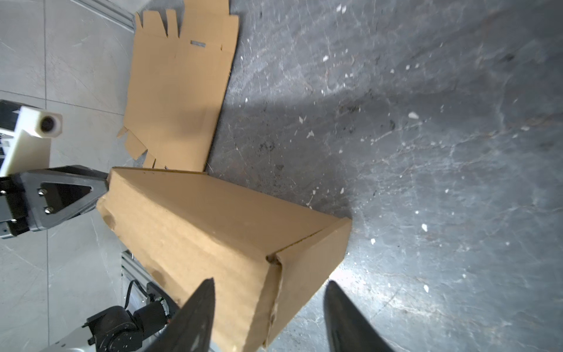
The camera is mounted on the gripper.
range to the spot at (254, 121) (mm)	323
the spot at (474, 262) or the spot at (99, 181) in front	spot at (474, 262)
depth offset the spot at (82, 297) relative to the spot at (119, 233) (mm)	383
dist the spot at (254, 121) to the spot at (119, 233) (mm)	229
